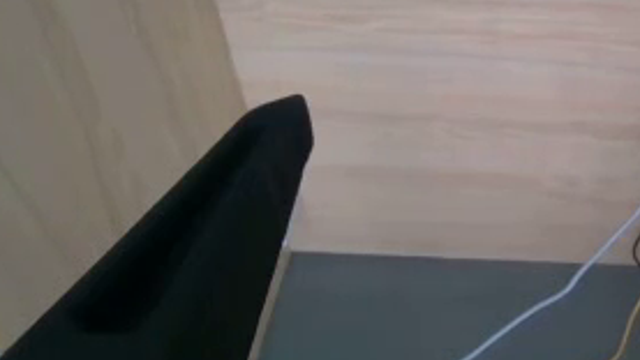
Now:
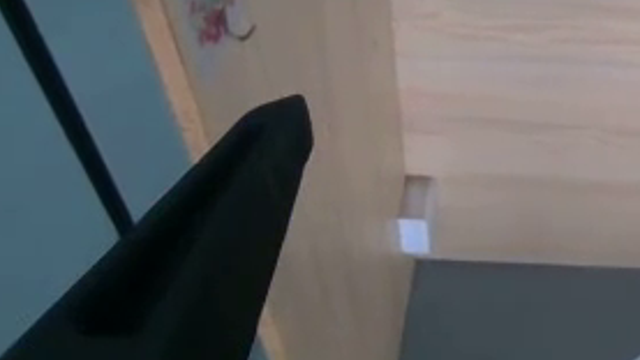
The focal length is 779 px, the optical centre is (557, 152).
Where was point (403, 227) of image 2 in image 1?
hidden
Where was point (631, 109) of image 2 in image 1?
[471, 98]
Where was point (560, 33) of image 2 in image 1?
[383, 21]
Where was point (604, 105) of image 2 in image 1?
[442, 93]
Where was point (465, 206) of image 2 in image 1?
[328, 196]
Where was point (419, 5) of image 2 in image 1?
out of view
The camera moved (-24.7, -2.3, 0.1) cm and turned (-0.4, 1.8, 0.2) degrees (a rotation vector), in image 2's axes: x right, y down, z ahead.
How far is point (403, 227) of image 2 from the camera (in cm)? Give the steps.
Same point in image 1: hidden, so can't triangulate
Depth ≈ 107.1 cm
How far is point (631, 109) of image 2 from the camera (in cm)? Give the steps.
Same point in image 1: (471, 98)
Lens distortion: small
Without the rotation = (471, 98) rotated by (0.4, -1.8, -0.2) degrees = (446, 93)
Disparity in x = 446 - 631 = -185 px
Pixels from centre = 446 - 557 = -111 px
Depth = (focal length * move right - pixels from centre * move ahead) / disparity = (779 * (-24.7) - (-111) * 0.1) / (-185) = (-19241.3 - (-11.1)) / (-185) = -19230.2 / (-185) = 103.9 cm
